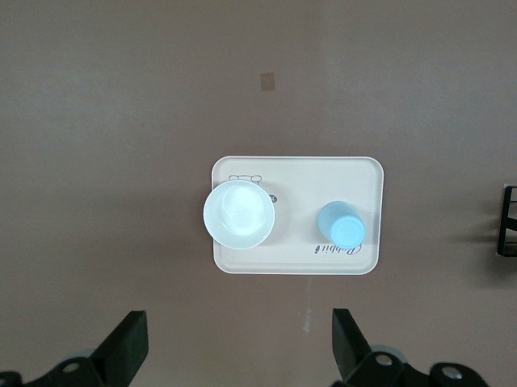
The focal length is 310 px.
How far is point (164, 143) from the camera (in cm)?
56.2
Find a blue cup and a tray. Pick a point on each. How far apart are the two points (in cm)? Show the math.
Blue cup: at (340, 223), depth ≈ 48.9 cm
Tray: at (300, 185), depth ≈ 56.7 cm
Gap across the image ≈ 8.2 cm
Depth gap = 56.7 - 48.9 = 7.8 cm
Distance = sqrt(gap across the image^2 + depth gap^2) = sqrt(8.2^2 + 7.8^2) = 11.3 cm
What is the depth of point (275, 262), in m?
0.592
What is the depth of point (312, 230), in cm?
58.0
